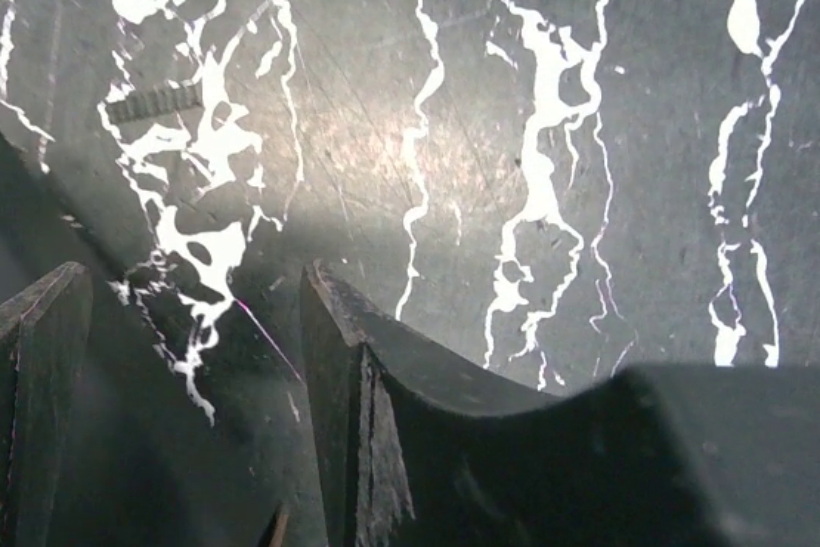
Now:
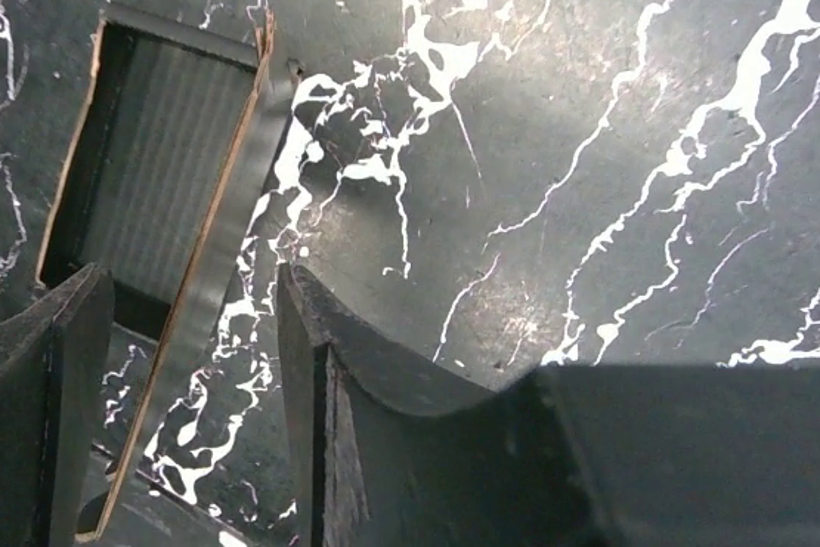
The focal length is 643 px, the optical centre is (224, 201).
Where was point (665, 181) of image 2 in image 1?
[505, 318]
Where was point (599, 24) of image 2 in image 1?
[363, 165]
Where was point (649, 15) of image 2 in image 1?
[411, 142]
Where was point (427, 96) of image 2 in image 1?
[204, 300]
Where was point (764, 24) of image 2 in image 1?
[528, 121]
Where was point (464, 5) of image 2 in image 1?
[210, 182]
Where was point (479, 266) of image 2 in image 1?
hidden
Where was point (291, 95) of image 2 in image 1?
hidden
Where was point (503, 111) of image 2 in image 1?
[296, 292]
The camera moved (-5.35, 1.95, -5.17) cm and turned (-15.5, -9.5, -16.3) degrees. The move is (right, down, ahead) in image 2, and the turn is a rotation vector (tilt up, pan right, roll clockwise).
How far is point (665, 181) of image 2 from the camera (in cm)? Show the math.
Same point in image 1: (505, 318)
Lens distortion: small
With the camera's turn undone = (505, 318) rotated by (15.5, 9.5, 16.3) degrees = (608, 241)
Disparity in y = 241 - 181 = 60 px
Pixels from centre = 241 - 201 = 40 px
Depth = (focal length · move down - pixels from centre · move ahead) / disparity = (643 · 1.95 - 40 · (-5.17)) / 60 = (1253.85 - (-206.8)) / 60 = 1460.65 / 60 = 24.3 cm
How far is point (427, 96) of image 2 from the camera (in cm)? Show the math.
Same point in image 1: (204, 300)
Lens distortion: small
With the camera's turn undone = (204, 300) rotated by (15.5, 9.5, 16.3) degrees = (308, 133)
Disparity in x = 308 - 427 = -119 px
Pixels from centre = 308 - 224 = 84 px
Depth = (focal length · move right - pixels from centre · move ahead) / disparity = (643 · (-5.35) - 84 · (-5.17)) / (-119) = (-3440.05 - (-434.28)) / (-119) = -3005.77 / (-119) = 25.3 cm
